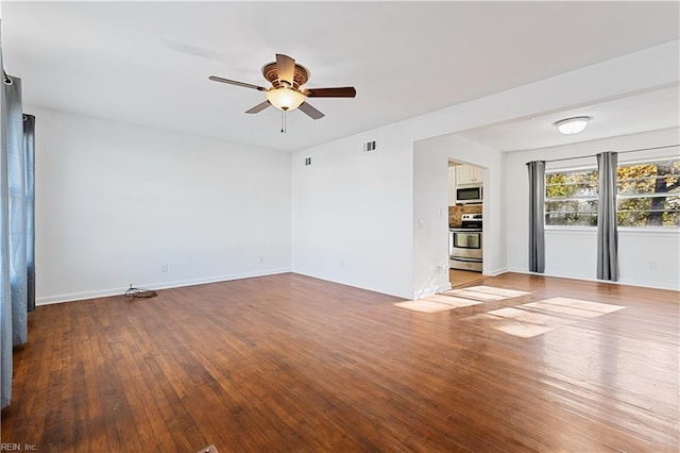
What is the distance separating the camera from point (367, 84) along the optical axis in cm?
329

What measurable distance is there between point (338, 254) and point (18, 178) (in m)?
4.32

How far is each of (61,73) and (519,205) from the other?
26.0ft

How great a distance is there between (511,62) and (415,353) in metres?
2.81

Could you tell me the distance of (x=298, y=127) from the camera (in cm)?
485

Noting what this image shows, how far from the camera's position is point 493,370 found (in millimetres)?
2426

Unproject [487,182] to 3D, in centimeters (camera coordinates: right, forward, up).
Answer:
(314, 644, 94)

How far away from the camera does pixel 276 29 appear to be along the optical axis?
2.31m

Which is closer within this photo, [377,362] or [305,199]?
[377,362]

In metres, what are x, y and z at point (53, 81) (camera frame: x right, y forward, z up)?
(-3.13, 3.30, 1.58)

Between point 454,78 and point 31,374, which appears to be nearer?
point 31,374

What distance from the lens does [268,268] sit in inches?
259

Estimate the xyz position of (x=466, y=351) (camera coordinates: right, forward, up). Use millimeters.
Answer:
(1169, 2777, -1149)

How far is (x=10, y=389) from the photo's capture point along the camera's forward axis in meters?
1.90

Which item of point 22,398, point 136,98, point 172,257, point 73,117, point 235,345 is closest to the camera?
point 22,398

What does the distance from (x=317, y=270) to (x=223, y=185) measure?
2517 millimetres

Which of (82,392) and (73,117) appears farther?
(73,117)

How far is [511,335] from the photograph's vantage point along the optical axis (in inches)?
124

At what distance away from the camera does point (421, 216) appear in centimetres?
468

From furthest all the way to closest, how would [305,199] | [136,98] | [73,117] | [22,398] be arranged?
[305,199] > [73,117] > [136,98] > [22,398]

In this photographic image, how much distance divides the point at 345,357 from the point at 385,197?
2867 mm

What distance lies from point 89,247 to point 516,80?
19.9ft

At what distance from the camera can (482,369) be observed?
2.44 meters
